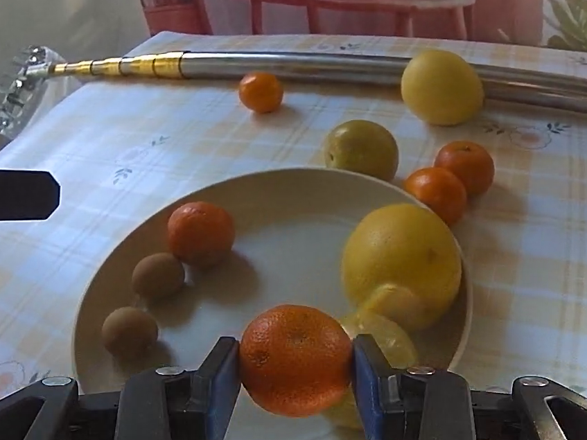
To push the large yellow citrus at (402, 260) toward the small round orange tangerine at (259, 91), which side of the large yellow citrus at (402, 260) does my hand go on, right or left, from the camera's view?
right
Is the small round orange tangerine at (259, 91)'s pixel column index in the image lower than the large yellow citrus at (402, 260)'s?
yes
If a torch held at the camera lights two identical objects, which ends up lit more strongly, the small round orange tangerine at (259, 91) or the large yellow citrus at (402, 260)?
the large yellow citrus
